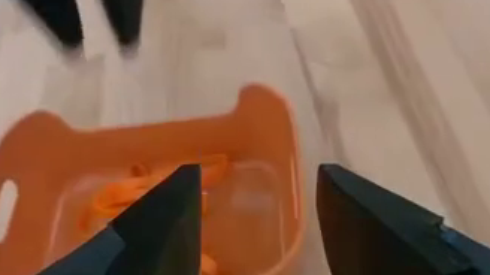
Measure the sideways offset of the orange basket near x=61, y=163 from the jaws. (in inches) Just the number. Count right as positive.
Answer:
-3.9
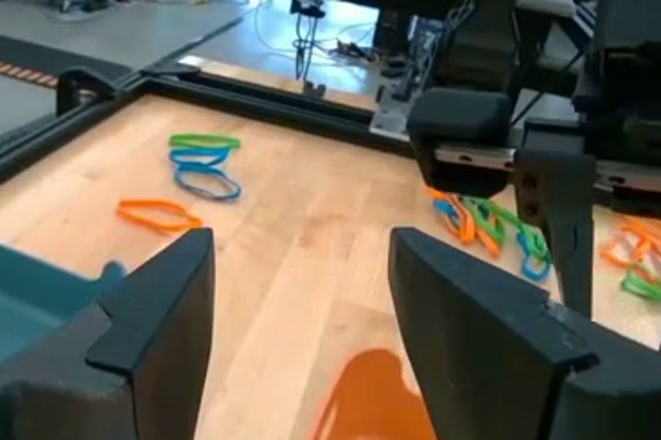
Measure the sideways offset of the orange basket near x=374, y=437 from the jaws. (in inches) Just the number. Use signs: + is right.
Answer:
2.2
